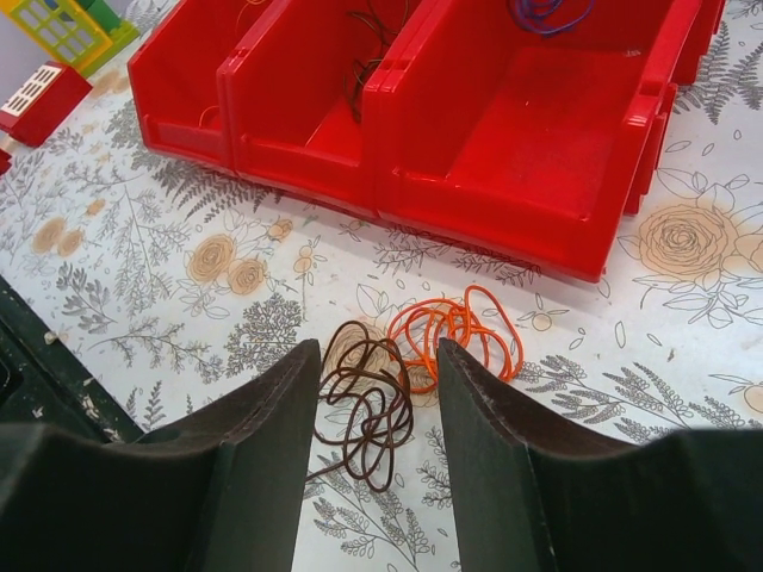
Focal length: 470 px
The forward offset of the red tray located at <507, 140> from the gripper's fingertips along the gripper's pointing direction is 0.170 m.
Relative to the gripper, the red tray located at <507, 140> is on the right.
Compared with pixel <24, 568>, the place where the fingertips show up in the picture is higher.
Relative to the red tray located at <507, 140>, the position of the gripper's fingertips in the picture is lower.
